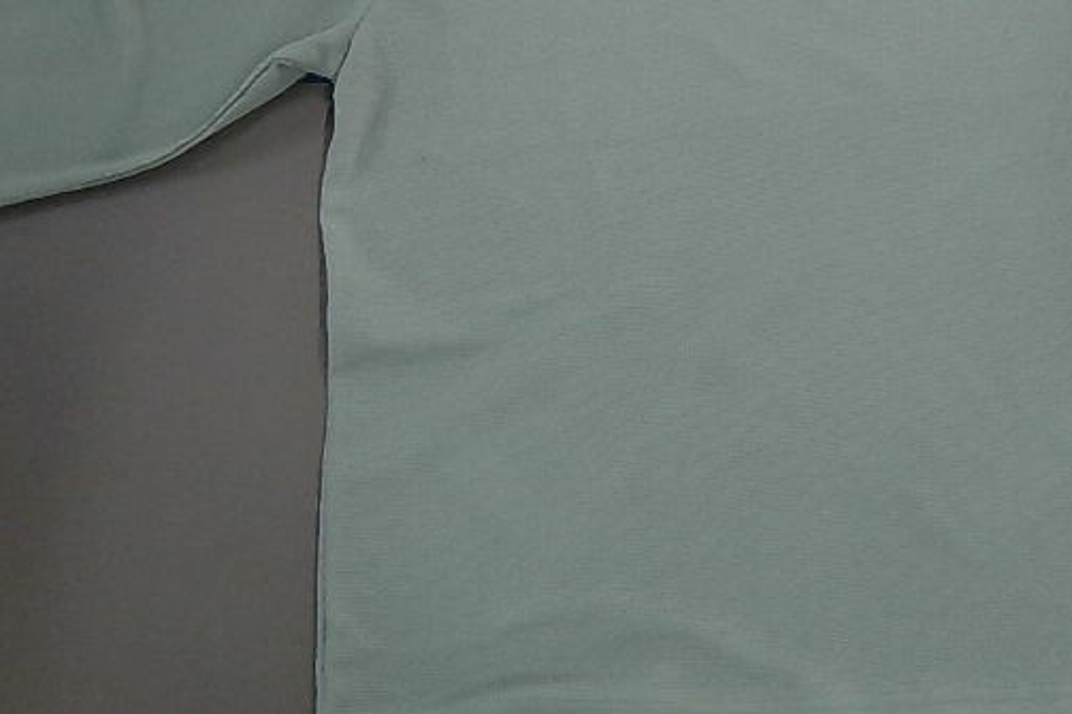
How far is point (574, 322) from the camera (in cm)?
84.0
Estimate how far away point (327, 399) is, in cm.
82.2
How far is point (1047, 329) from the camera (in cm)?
84.8
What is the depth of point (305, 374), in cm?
83.1
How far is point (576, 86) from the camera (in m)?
0.893
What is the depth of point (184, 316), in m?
0.847
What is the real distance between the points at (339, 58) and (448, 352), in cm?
19.3
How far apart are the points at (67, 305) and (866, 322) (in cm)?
45.5
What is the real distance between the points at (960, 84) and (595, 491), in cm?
32.8
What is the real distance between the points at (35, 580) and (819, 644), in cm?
41.7
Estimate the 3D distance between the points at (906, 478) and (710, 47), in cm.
28.3
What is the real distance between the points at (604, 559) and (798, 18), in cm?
35.0
